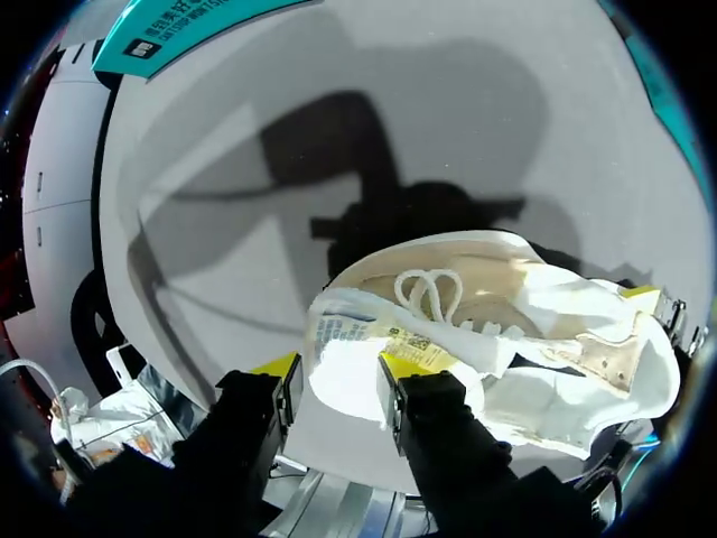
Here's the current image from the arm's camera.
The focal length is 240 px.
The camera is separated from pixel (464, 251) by 14 cm.
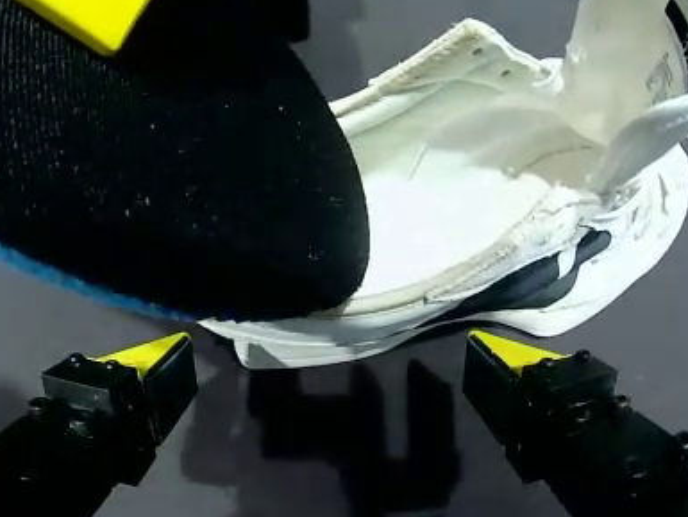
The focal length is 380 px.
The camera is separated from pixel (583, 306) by 16 cm.
